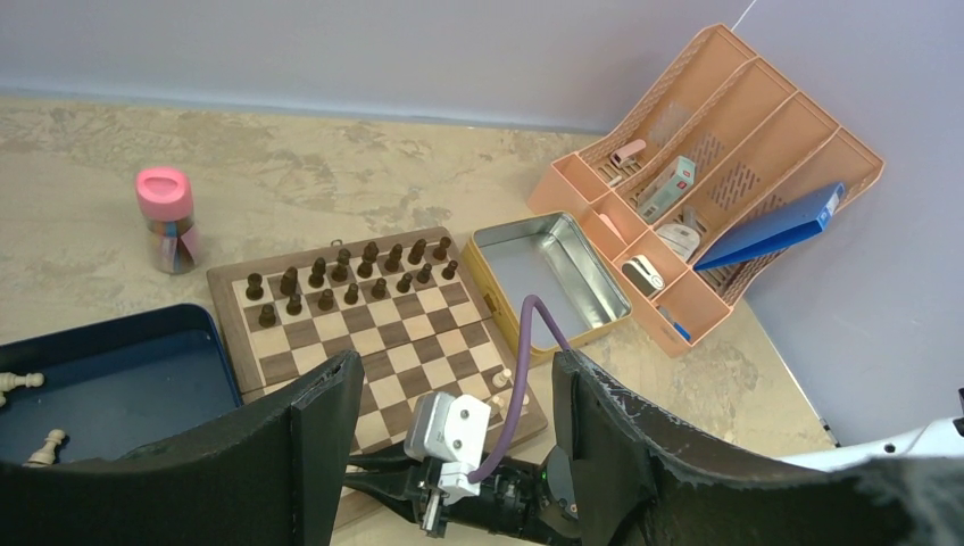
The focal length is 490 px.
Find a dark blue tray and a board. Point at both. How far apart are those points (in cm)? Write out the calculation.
Dark blue tray: at (139, 375), depth ≈ 44.6 cm
Board: at (423, 334), depth ≈ 55.4 cm
Gap in the image plane ≈ 25.0 cm
Depth gap = 55.4 - 44.6 = 10.8 cm
Straight-line distance = sqrt(gap in the image plane^2 + depth gap^2) = sqrt(25.0^2 + 10.8^2) = 27.2 cm
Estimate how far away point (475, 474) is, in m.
0.300
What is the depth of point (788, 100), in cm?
72.7
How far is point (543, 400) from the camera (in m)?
0.597
